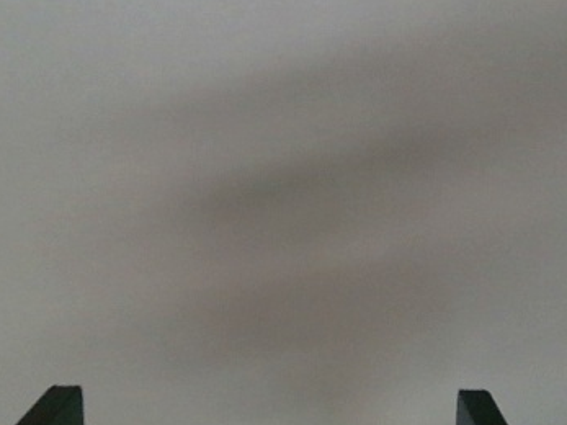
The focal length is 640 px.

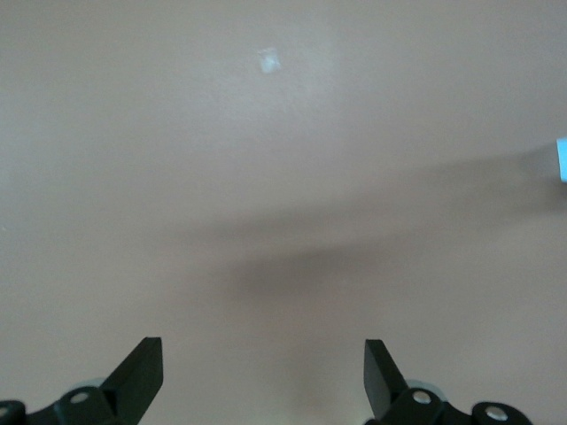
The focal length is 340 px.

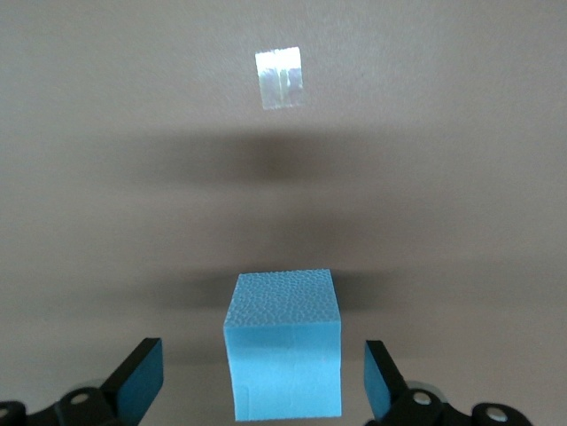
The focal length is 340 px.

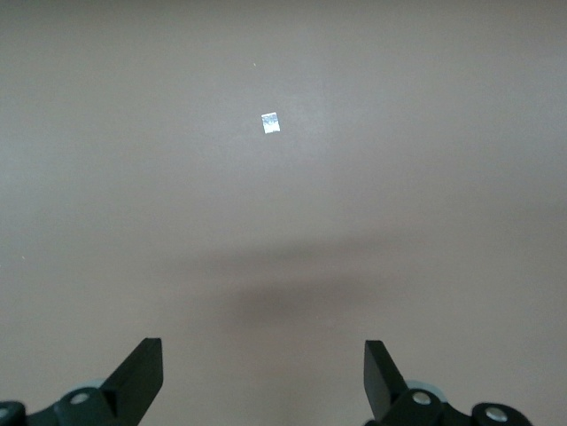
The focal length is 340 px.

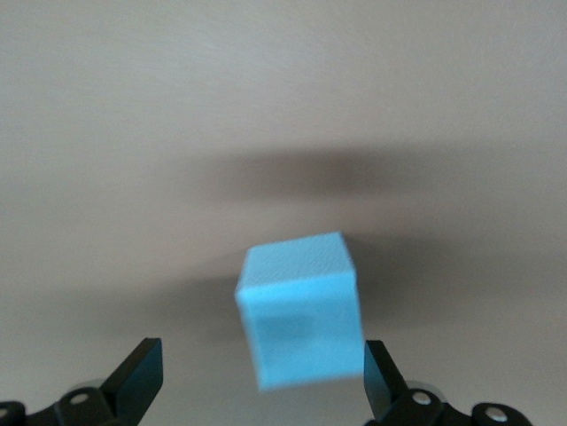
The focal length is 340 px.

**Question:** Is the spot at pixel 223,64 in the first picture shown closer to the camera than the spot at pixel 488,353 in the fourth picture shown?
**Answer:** Yes

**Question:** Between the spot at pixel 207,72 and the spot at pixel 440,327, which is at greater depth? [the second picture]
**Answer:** spot at pixel 440,327

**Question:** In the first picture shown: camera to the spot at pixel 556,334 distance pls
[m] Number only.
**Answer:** 0.603

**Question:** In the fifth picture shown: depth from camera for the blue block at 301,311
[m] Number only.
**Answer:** 0.165

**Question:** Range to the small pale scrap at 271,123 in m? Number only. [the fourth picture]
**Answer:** 0.553

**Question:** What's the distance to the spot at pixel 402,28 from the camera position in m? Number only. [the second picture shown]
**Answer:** 0.460

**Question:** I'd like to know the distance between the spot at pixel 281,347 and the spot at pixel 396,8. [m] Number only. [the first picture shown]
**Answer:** 0.328

